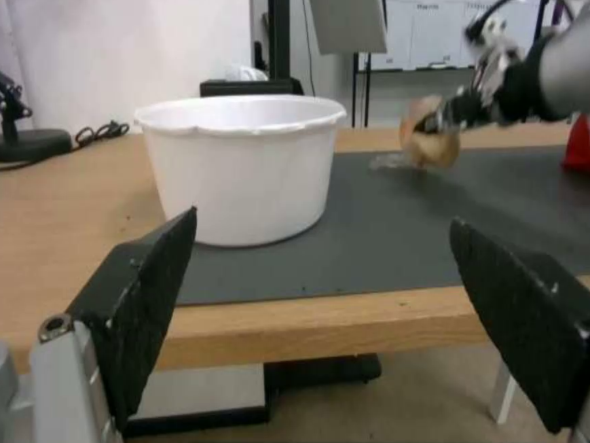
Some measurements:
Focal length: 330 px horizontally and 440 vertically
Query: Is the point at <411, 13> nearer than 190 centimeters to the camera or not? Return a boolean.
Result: false
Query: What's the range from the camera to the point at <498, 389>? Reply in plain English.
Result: It's roughly 111.1 centimeters from the lens.
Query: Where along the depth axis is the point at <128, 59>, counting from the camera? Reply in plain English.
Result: The point at <128, 59> sits about 78.6 centimeters away.
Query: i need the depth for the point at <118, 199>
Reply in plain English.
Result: The depth is 44.4 centimeters.
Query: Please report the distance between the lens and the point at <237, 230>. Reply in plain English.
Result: 30.8 centimeters from the camera.
